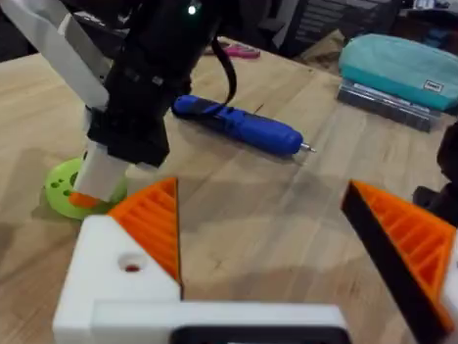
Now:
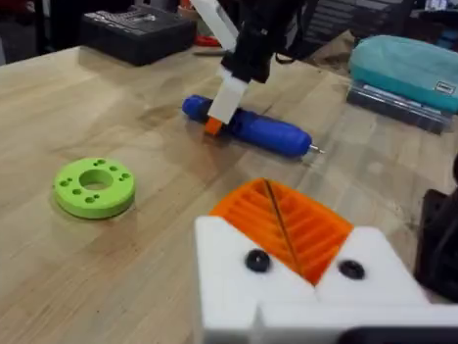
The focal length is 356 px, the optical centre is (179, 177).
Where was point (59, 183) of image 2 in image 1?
[50, 184]
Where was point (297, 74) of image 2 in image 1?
[288, 73]
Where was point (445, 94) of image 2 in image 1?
[434, 92]
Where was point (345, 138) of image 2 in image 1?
[336, 137]
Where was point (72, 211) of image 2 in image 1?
[63, 212]
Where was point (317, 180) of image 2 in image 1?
[309, 179]
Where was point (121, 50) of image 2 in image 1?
[112, 49]
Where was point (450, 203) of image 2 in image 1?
[440, 199]
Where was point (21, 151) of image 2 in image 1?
[10, 152]
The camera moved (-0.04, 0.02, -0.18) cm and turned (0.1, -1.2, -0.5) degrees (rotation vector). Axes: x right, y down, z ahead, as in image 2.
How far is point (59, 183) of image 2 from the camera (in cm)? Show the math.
Same point in image 1: (50, 184)
Lens distortion: small
Corrected for the turn = (50, 184) rotated by (-0.1, 1.2, 0.5) degrees = (58, 183)
Shift in x = 58 - 59 = -1 px, too small to triangulate
Estimated depth ~ 38.8 cm
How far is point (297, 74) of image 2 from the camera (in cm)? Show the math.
Same point in image 1: (288, 73)
Lens distortion: small
Corrected for the turn = (288, 73) rotated by (-0.1, 1.2, 0.5) degrees = (297, 74)
Shift in x = 297 - 297 = 0 px, too small to triangulate
Estimated depth ~ 83.6 cm
